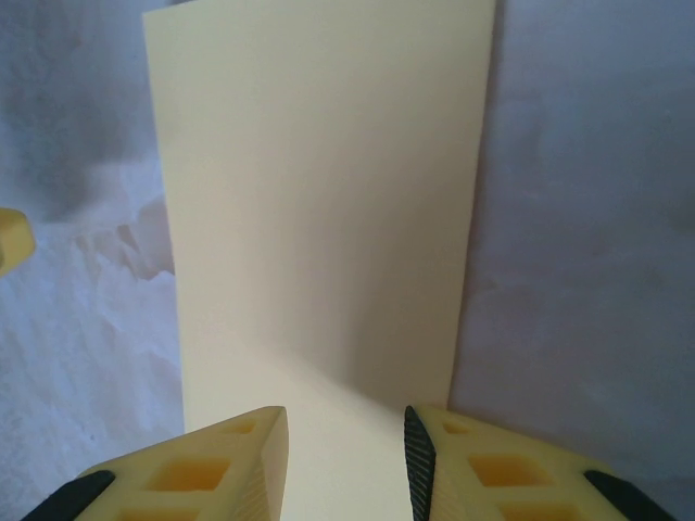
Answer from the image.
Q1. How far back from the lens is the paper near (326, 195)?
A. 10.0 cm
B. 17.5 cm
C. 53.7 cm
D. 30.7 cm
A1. A. 10.0 cm

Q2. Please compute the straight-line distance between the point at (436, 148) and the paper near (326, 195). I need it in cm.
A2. 2.9 cm

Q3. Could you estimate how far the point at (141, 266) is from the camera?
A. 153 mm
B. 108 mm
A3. A. 153 mm

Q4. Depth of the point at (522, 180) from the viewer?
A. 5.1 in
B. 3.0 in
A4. B. 3.0 in

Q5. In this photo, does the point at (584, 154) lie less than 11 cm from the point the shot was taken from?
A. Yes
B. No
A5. A. Yes

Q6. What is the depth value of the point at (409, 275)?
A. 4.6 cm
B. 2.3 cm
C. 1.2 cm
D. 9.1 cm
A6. D. 9.1 cm

